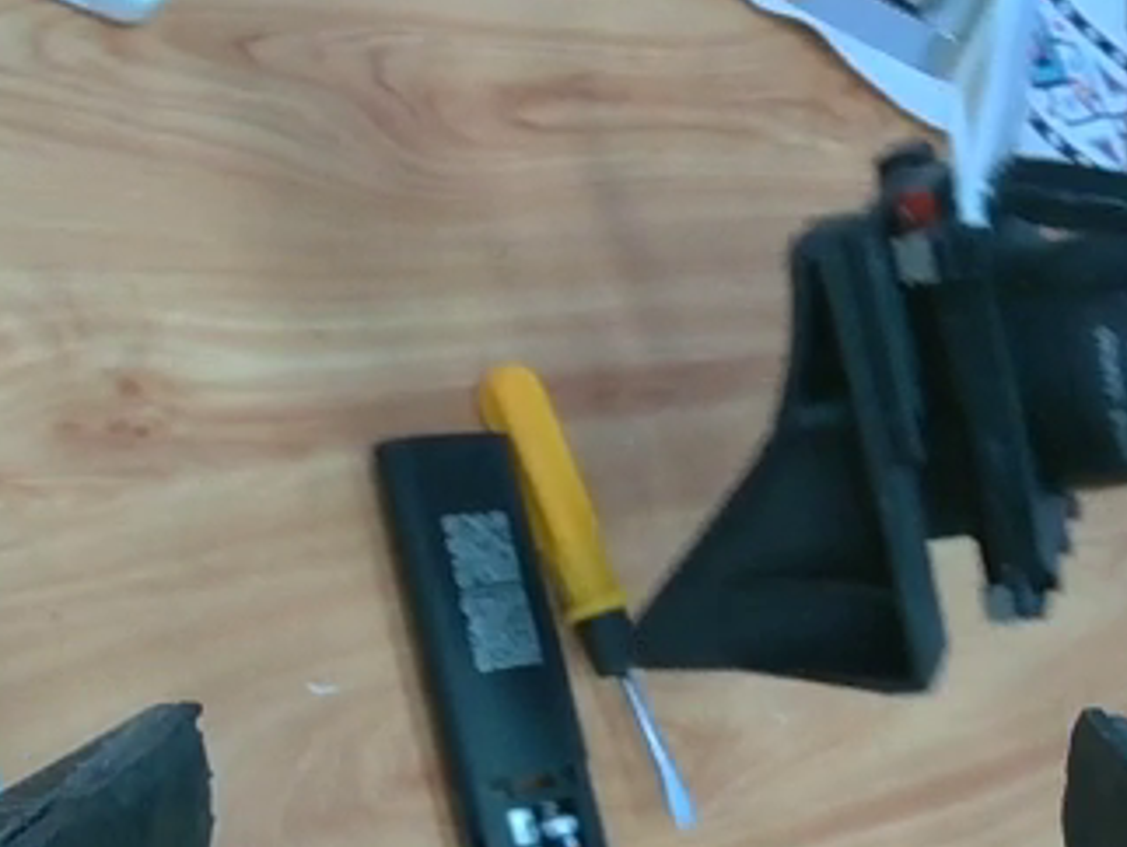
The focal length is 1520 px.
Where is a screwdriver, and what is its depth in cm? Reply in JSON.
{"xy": [512, 397], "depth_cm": 40.6}
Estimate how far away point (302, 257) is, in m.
0.398
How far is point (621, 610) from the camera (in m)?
0.402
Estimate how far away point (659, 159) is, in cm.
48.7
